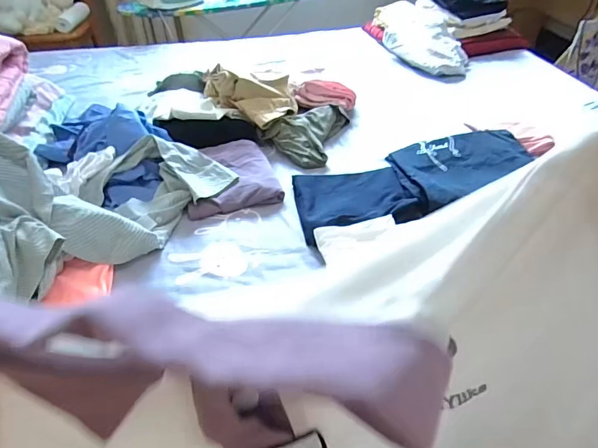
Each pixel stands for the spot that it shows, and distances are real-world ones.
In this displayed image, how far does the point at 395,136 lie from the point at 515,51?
2.260 feet

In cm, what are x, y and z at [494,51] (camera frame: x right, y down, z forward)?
(63.9, -56.3, 140.6)

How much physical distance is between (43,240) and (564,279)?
0.627m

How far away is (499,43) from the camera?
4.588 ft

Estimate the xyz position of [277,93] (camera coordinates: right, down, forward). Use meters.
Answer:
(-0.054, -0.319, 1.041)

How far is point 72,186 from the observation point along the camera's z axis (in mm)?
849

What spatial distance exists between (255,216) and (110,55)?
1.059m

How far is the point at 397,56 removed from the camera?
1.363m

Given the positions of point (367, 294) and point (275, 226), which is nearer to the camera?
point (367, 294)

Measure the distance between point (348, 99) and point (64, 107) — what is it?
2.523 feet

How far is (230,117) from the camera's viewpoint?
37.80 inches

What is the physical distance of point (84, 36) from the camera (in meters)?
1.931

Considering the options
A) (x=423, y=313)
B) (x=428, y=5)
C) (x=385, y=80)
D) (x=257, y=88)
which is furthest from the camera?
(x=428, y=5)

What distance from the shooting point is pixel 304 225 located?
0.761 metres

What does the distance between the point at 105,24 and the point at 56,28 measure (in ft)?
0.959

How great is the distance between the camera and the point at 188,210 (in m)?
0.795

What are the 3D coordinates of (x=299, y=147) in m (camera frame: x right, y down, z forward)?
(-0.001, -0.173, 0.959)

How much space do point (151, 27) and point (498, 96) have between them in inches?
65.53

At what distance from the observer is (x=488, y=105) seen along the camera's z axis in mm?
1091

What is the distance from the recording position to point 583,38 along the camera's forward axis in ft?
5.724

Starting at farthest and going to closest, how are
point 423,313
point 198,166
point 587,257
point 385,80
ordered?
point 385,80 → point 198,166 → point 587,257 → point 423,313

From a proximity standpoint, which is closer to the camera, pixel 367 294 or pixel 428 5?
pixel 367 294

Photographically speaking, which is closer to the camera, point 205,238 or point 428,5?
point 205,238
